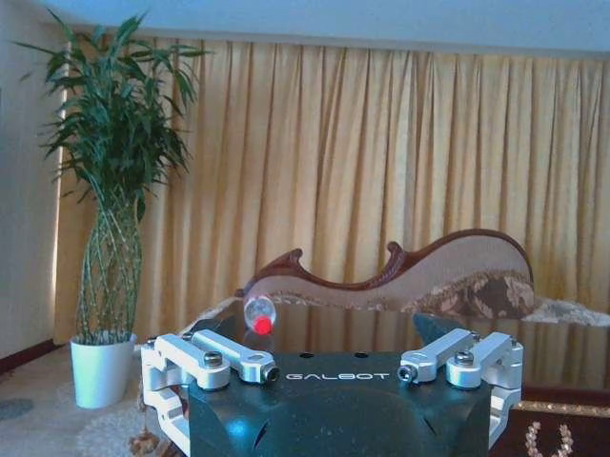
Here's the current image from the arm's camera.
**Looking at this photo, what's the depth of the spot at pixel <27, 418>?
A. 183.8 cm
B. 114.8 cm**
A. 183.8 cm

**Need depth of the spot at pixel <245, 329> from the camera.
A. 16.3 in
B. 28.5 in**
B. 28.5 in

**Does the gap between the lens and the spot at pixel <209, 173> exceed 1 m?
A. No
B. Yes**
B. Yes

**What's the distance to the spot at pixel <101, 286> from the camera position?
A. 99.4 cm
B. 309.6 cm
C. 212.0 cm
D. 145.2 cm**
C. 212.0 cm

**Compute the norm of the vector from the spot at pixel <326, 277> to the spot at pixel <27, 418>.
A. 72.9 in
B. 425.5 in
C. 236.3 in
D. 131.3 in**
A. 72.9 in

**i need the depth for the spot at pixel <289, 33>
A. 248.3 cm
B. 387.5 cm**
A. 248.3 cm

